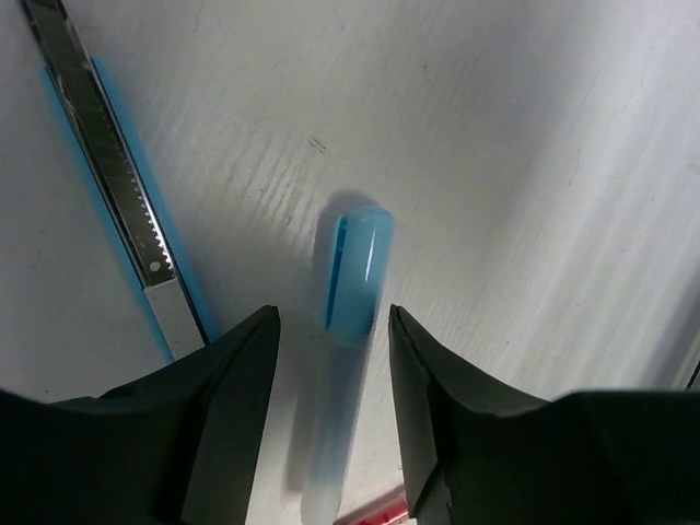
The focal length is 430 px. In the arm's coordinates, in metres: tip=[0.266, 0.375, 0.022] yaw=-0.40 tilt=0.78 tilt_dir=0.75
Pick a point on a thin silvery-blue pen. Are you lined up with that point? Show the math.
Thin silvery-blue pen: at (359, 273)
Going straight down, the gripper lands at: (327, 312)
Error right in the image ≈ 0.006 m
Error up in the image ≈ 0.016 m
Image right, in the arm's axes = (cos(yaw), sin(yaw)) = (cos(-0.40), sin(-0.40)) = (0.921, -0.389)
Image up, in the arm's axes = (-sin(yaw), cos(yaw)) = (0.389, 0.921)
Move = error right × image right + error up × image up = 0.006 × (0.921, -0.389) + 0.016 × (0.389, 0.921) = (0.012, 0.012) m
Target = tip + move = (0.266, 0.375) + (0.012, 0.012) = (0.278, 0.387) m
Length of the move = √(0.012² + 0.012²) = 0.017 m
Lined up (within 0.02 m)? 0.017 < 0.02, so yes
